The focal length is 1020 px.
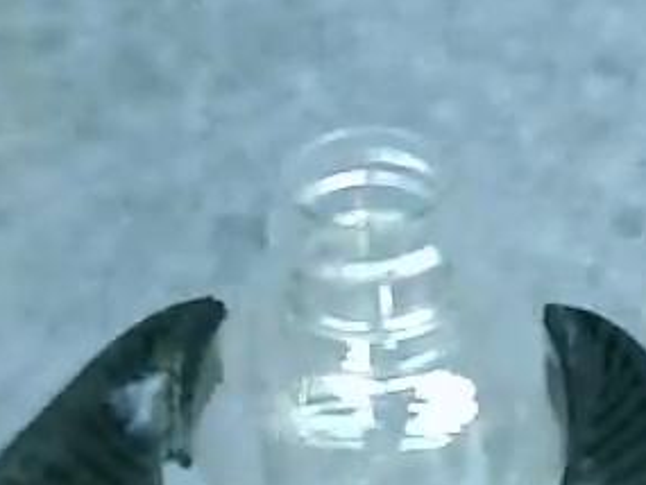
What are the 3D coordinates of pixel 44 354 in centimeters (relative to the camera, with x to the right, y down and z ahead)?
(-6.1, 2.4, 23.7)

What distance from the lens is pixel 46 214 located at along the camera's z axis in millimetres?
223

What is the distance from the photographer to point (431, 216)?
214mm

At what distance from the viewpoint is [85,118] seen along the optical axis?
214 millimetres

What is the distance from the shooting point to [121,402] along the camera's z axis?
106 mm

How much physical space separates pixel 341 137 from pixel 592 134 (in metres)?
0.053

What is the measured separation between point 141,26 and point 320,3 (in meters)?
0.036

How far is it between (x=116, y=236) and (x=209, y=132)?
31 mm

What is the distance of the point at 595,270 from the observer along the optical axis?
0.723ft

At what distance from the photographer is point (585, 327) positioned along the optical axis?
11.8 centimetres

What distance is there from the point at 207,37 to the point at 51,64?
32mm

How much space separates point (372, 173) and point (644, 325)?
7.1 cm

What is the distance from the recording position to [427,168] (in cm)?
21.2

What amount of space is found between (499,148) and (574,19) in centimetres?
3.1

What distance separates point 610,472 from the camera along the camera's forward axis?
0.096 meters

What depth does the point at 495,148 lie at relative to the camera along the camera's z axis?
21.1 centimetres

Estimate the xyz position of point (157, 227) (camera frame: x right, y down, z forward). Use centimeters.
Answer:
(-3.5, -0.3, 22.3)

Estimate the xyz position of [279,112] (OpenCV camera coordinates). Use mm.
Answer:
(-9, -27, 210)
